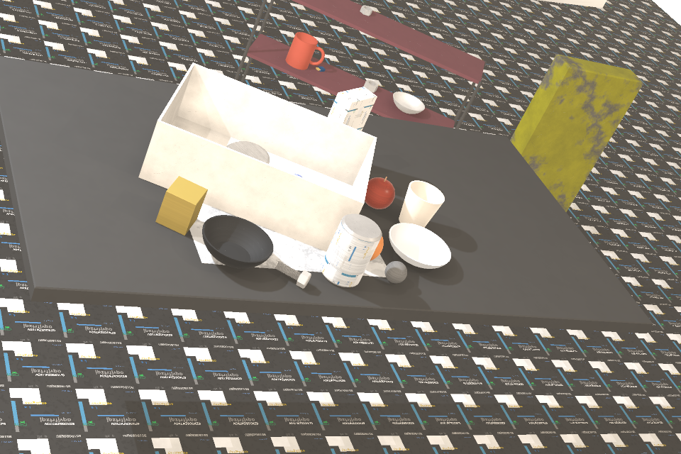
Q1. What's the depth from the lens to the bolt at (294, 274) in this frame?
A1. 1.80 meters

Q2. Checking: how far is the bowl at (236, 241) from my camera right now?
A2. 1.83 meters

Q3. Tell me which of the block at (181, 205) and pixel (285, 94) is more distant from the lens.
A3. Pixel (285, 94)

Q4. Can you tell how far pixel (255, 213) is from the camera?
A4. 1.90 meters

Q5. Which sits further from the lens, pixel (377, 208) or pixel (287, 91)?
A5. Pixel (287, 91)

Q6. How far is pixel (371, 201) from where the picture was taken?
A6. 2.08 meters

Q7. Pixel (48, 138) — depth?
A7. 1.88 meters

